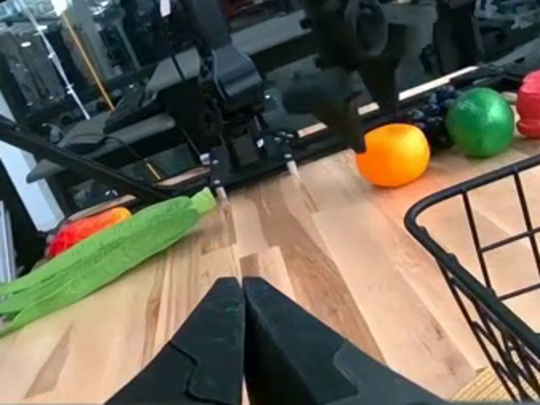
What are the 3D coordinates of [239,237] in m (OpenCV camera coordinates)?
(-0.037, 0.041, 0.610)

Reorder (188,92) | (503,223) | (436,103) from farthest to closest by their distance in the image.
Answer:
(188,92)
(436,103)
(503,223)

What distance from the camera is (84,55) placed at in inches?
145.51

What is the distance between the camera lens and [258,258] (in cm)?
54.7

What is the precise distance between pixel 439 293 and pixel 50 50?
3.831m

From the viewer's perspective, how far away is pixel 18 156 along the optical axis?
78.2 cm

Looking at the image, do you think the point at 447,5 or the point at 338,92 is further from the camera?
the point at 447,5

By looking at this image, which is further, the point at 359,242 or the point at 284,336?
the point at 359,242

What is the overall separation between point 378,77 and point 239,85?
20.6 cm

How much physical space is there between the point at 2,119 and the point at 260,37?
74.0 cm

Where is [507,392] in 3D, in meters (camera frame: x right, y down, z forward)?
(0.130, 0.106, 0.306)

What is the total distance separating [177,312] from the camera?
0.494 meters

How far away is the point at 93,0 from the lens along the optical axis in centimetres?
361.7

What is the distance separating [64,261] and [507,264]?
46.2 centimetres

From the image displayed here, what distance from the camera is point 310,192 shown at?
666 millimetres

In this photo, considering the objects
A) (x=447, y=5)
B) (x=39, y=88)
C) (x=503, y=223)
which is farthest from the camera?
(x=39, y=88)

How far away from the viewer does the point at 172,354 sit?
0.228ft

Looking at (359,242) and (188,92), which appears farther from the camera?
(188,92)

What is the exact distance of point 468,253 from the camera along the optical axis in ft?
1.449

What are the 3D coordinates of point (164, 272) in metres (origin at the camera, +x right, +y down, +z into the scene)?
(-0.123, 0.081, 0.586)

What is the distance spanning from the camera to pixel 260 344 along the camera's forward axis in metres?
0.083

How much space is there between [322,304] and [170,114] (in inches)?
32.00
